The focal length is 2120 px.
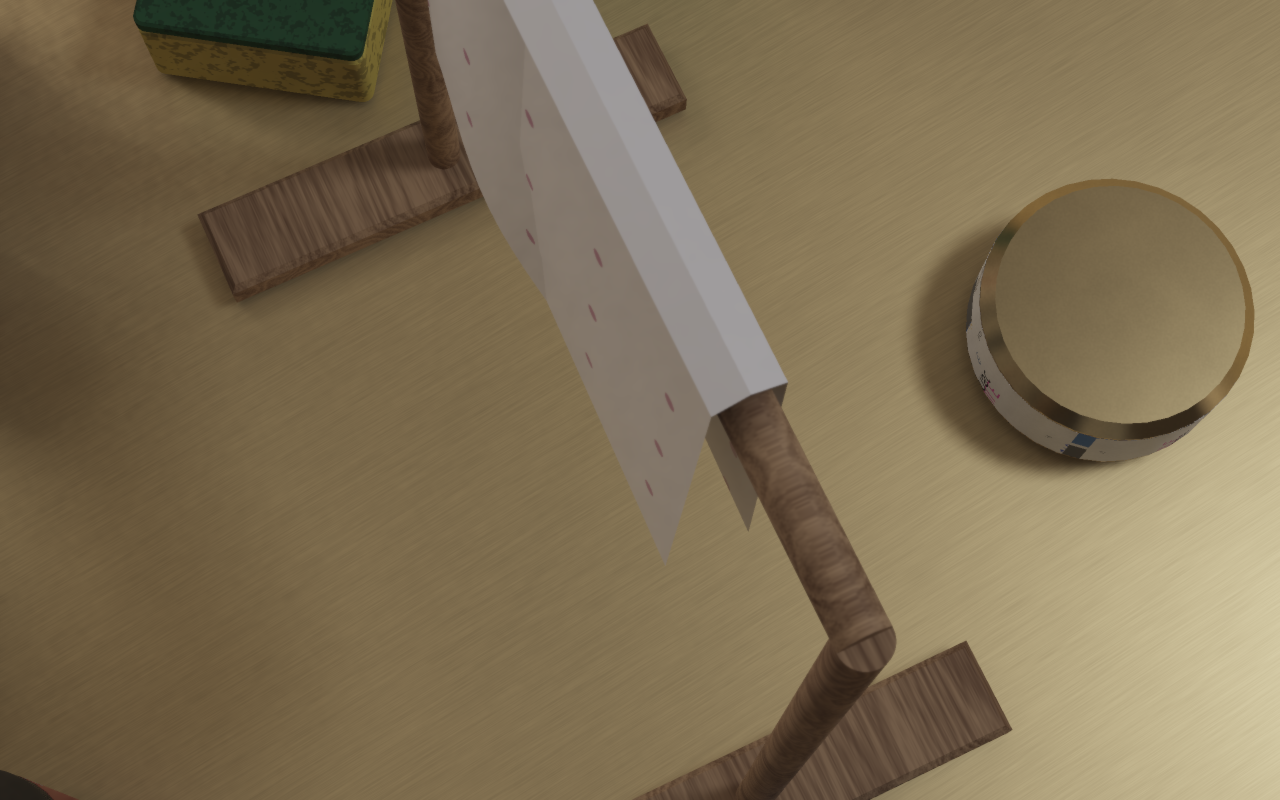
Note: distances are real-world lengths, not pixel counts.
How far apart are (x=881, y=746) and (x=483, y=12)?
306 millimetres

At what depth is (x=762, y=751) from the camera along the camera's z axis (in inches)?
20.49

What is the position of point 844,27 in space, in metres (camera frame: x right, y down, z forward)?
(0.069, -0.125, 0.712)

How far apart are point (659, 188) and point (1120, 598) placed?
33.7cm

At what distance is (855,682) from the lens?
369 millimetres

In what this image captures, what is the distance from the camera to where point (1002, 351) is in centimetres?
64.6

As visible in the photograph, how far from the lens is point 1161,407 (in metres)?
0.641

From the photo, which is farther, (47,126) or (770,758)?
(47,126)

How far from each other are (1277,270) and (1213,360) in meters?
0.064

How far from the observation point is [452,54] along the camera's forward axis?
0.468 metres

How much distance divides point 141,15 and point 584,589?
0.228 meters

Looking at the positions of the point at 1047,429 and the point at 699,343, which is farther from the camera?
the point at 1047,429

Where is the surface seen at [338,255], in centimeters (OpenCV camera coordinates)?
(-9.7, -4.7, 68.2)

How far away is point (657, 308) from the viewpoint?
369 mm

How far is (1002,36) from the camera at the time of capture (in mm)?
712

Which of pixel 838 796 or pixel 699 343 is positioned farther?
pixel 838 796

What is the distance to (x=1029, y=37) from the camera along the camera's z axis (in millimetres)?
712
